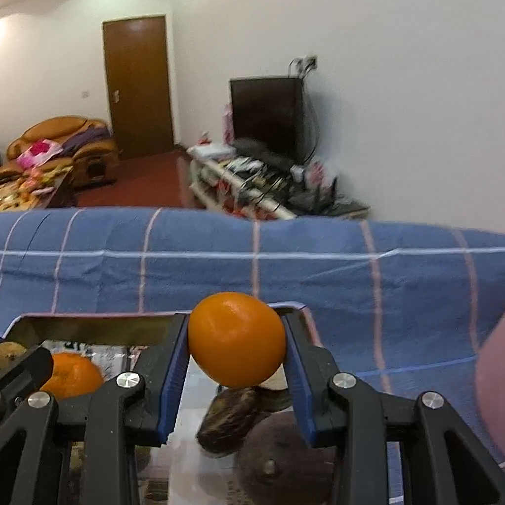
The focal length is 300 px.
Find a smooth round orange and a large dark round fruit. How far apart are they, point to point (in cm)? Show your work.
Smooth round orange: pixel (235, 335), depth ≈ 10.0 cm
Large dark round fruit: pixel (285, 475), depth ≈ 8.8 cm
Difference in the image plane ≈ 5.9 cm
Depth difference = 10.0 - 8.8 = 1.2 cm
Straight-line distance = sqrt(difference in the image plane^2 + depth difference^2) = sqrt(5.9^2 + 1.2^2) = 6.0 cm
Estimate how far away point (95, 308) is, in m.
0.23
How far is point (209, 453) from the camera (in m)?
0.14
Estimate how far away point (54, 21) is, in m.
2.71
